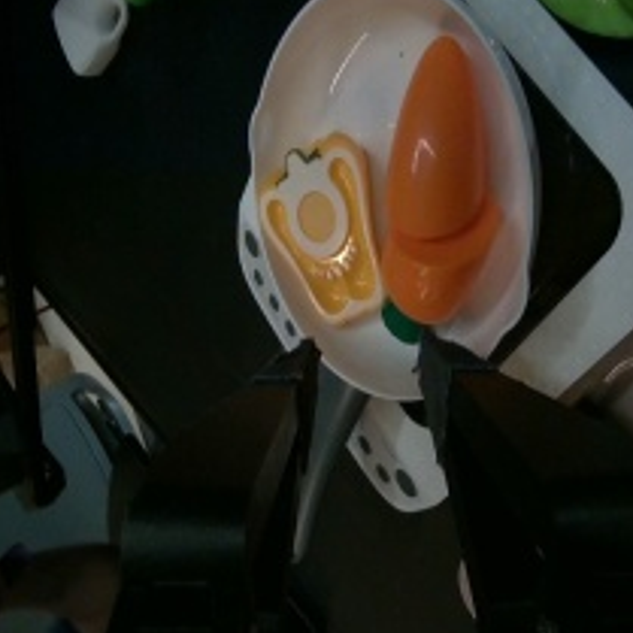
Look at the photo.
Prompt: By what amount is the surface at (180, 352) deeper than the surface at (307, 237)?
Response: Approximately 18 centimetres

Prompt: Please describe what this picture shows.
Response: The picture shows the dark jaws of a gripper in front of a white pan that holds toy food, on a dark surface with other items around its edges.

Prompt: Please estimate how far the surface at (180, 352) lies from the single white pan at (328, 53).
Response: Approximately 23 centimetres

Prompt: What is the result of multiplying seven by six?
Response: Forty-two.

Prompt: Out of the surface at (31, 480) and the surface at (483, 71), which one is the farther away?
Response: The surface at (31, 480)

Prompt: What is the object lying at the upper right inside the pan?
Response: An orange toy carrot.

Prompt: I want the one farther from the camera, the surface at (159, 71) or the single white pan at (328, 53).
Response: The surface at (159, 71)

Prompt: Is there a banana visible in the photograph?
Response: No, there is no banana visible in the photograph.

